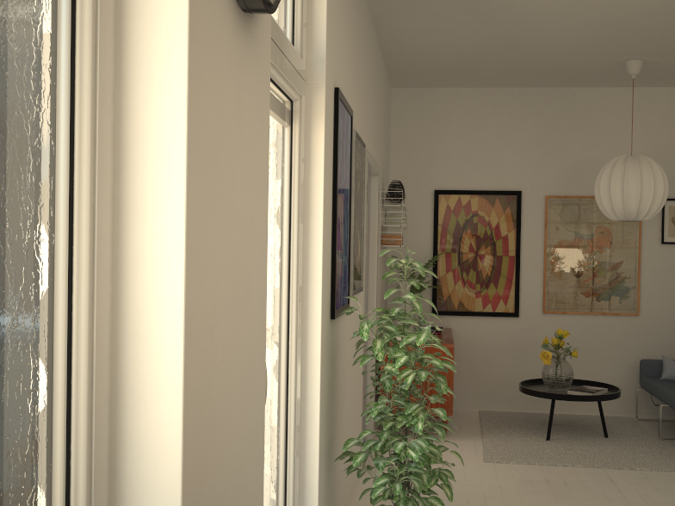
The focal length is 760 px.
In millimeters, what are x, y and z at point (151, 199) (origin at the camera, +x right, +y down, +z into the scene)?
(-342, -99, 1425)

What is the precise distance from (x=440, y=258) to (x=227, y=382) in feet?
17.4

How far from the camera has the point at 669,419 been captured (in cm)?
647

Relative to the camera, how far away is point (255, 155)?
193cm

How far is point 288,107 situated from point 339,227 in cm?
69

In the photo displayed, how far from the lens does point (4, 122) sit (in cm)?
115

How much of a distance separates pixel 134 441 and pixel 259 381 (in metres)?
0.61

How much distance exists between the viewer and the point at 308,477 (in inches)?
121

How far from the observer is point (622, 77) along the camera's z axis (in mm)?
6336

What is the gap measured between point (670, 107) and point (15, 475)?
261 inches

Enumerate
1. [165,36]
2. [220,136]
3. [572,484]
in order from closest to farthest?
[165,36], [220,136], [572,484]

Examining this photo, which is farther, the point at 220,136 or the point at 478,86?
the point at 478,86

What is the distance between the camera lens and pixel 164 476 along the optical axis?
1.42m

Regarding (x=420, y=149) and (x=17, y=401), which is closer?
(x=17, y=401)

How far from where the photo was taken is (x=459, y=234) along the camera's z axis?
22.5 ft

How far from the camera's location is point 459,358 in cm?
687

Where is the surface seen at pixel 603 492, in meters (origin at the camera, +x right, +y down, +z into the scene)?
(1.57, 1.42, 4.44)

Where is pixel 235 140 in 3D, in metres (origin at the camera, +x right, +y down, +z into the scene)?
(-0.23, -0.25, 1.74)

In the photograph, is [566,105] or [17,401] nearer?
[17,401]

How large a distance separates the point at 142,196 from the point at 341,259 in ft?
6.93

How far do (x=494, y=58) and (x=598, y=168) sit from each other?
5.29ft

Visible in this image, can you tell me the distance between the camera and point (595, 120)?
22.0 feet

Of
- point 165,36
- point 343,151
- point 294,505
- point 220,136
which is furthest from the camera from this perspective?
point 343,151
